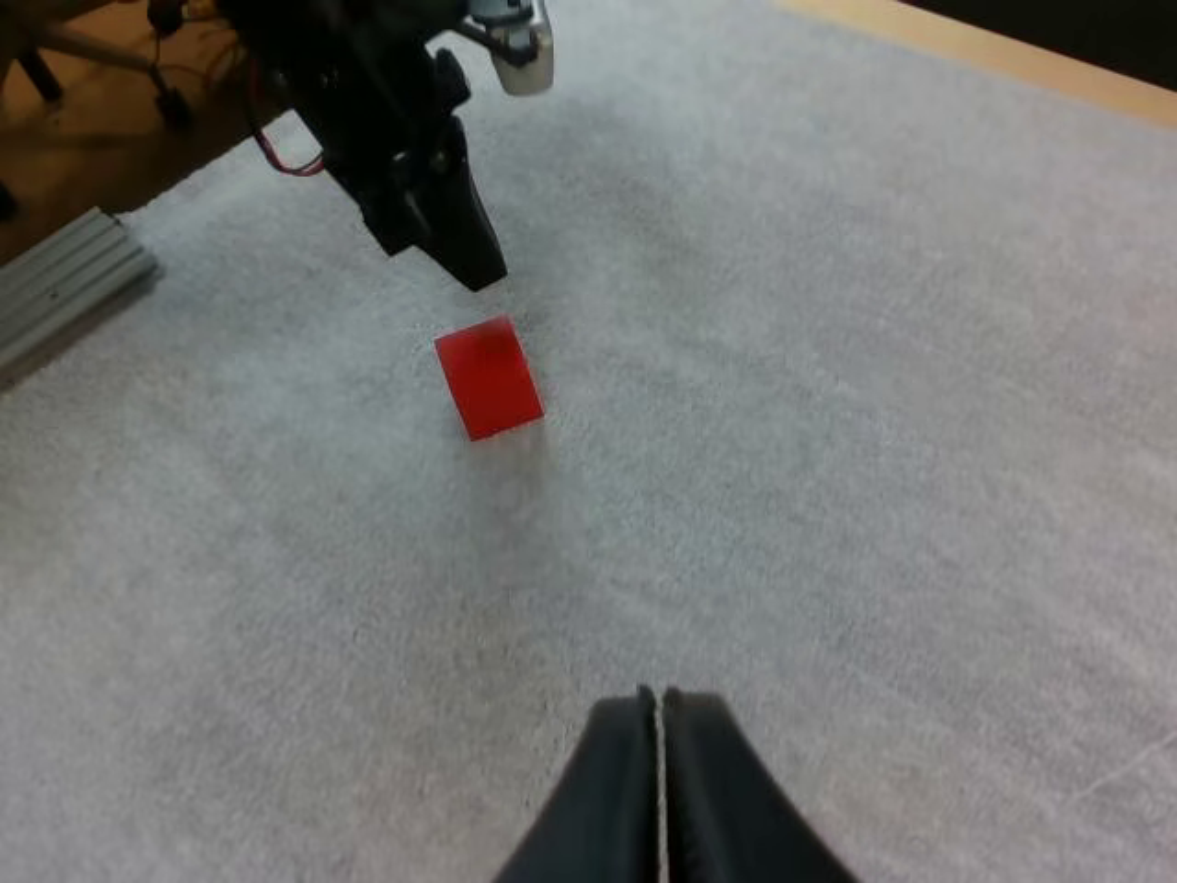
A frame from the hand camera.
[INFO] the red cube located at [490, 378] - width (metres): 0.039
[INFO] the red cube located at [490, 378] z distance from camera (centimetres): 54.2
